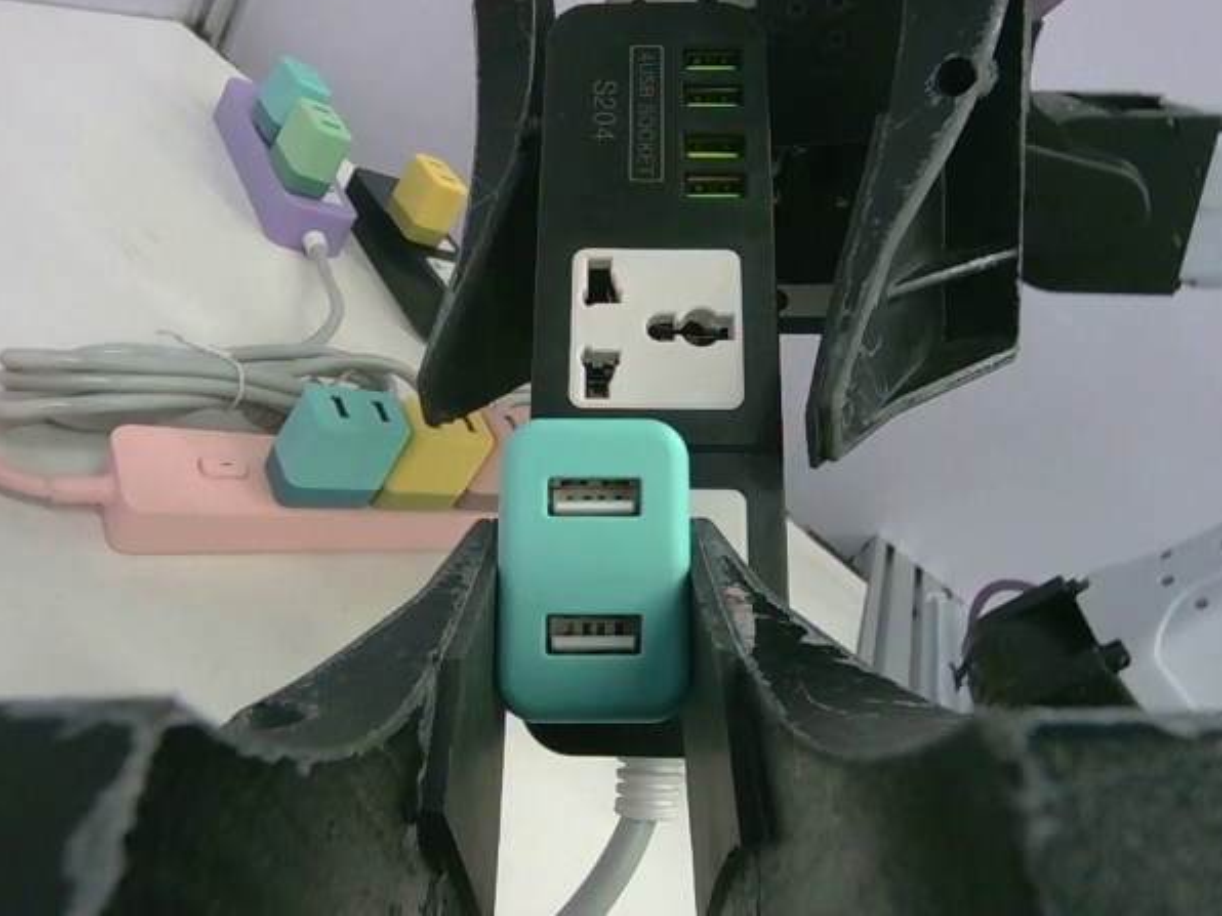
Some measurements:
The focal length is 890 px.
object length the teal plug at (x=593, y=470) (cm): 4
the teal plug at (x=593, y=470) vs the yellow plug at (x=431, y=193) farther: yellow plug
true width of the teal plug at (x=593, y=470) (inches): 1
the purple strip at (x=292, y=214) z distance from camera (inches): 21
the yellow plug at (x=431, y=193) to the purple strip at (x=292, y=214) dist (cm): 9
